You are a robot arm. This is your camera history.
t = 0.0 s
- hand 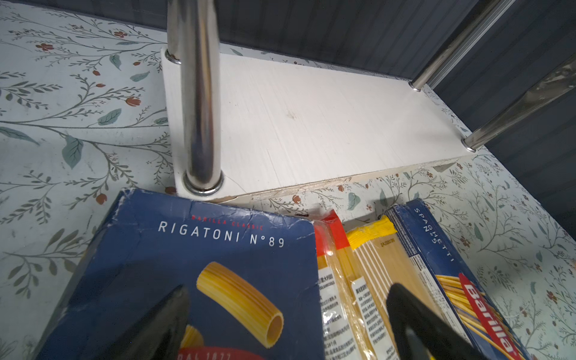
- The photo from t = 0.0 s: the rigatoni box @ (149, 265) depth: 121 millimetres
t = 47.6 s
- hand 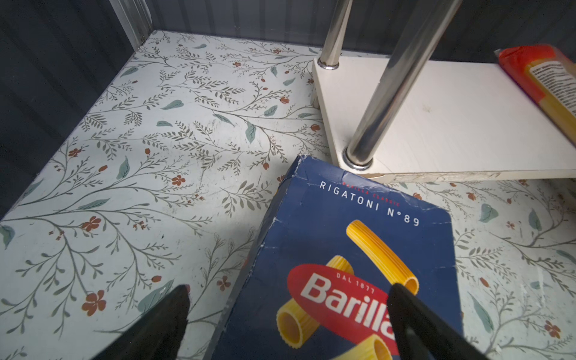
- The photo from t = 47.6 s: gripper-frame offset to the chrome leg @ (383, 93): right: 66 millimetres / up: 75 millimetres / forward: 85 millimetres
